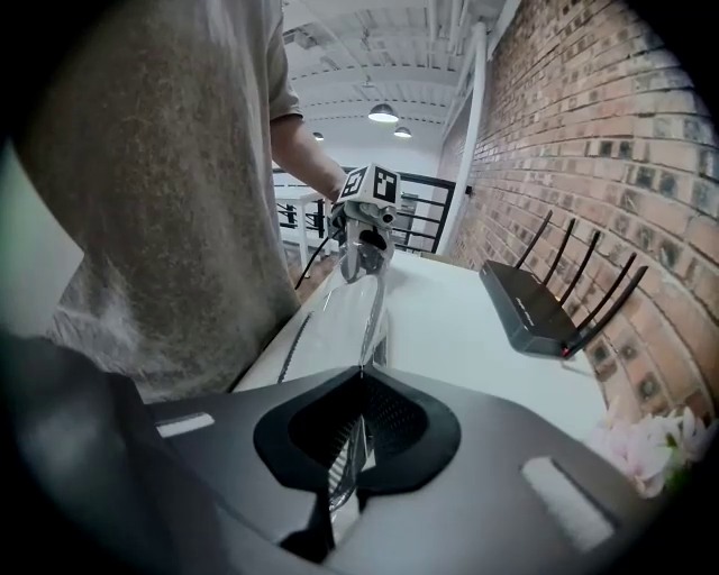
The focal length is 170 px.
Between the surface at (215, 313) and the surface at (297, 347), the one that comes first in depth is the surface at (215, 313).
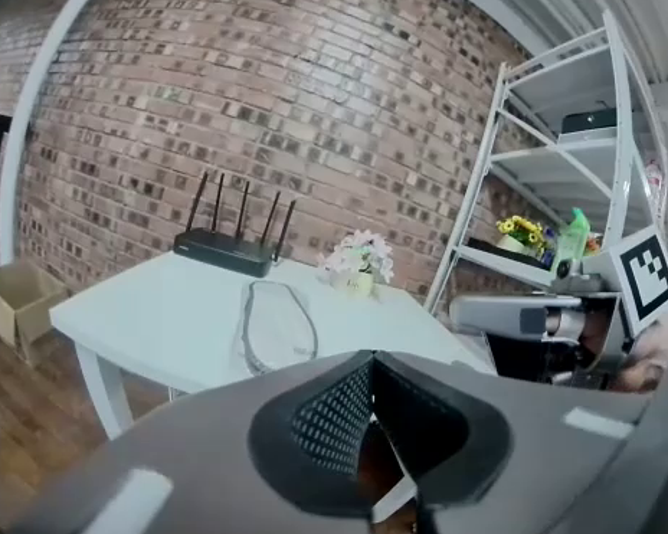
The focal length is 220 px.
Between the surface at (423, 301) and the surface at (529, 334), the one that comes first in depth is the surface at (529, 334).
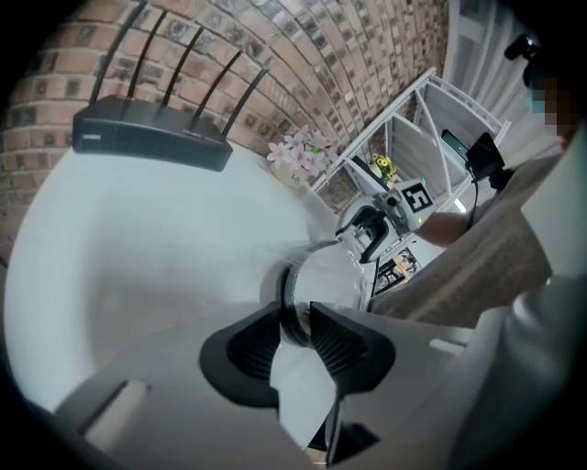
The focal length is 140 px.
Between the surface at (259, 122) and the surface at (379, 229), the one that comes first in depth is the surface at (379, 229).
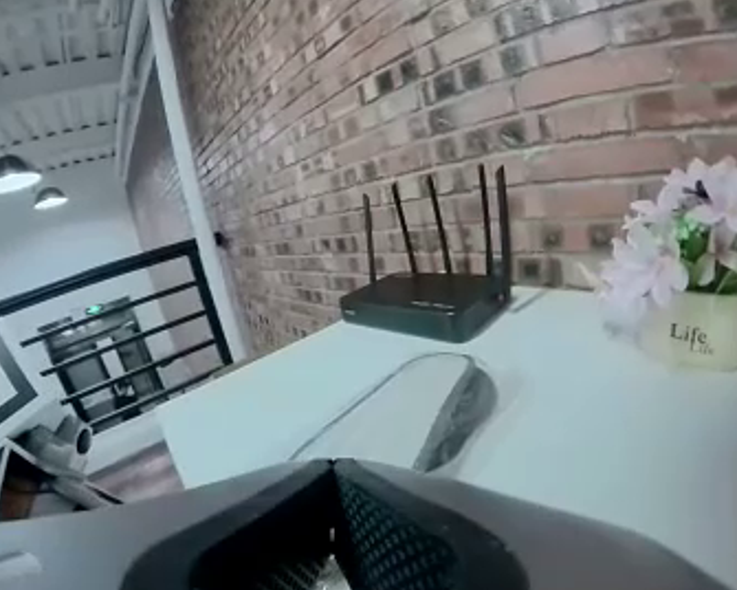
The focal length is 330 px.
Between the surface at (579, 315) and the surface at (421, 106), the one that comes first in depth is the surface at (579, 315).
